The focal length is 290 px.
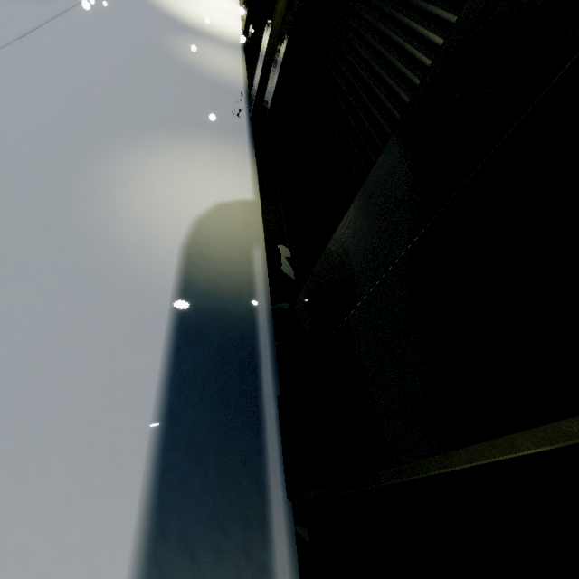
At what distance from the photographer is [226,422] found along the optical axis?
2.86m

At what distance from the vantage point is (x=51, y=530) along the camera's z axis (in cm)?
204

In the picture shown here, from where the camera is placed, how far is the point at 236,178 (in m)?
5.59

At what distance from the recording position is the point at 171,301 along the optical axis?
3477 mm

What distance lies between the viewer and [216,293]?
3.77 metres

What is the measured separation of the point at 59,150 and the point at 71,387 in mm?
3856

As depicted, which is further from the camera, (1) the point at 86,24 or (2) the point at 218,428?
(1) the point at 86,24

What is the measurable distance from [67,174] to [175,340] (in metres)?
3.12

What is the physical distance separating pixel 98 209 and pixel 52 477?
3.19m

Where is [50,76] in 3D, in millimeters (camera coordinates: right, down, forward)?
(-4659, -4148, 5637)

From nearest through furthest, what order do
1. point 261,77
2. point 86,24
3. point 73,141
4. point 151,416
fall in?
point 151,416 → point 73,141 → point 261,77 → point 86,24

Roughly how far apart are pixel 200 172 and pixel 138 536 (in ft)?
16.8

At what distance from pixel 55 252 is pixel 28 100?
3664mm

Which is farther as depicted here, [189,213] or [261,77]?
[261,77]

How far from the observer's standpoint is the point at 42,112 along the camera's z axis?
487cm

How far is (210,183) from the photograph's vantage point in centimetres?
521

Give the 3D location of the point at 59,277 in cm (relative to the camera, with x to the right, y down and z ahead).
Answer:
(-254, -13, 319)

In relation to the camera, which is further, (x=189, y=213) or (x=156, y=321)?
(x=189, y=213)

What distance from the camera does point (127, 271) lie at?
11.6 ft

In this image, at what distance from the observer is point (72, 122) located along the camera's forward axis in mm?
4973

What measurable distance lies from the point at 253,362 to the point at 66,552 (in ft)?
6.59

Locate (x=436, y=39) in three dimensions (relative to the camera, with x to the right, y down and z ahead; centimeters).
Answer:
(115, -195, 226)

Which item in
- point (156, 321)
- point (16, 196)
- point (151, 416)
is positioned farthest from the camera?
point (16, 196)
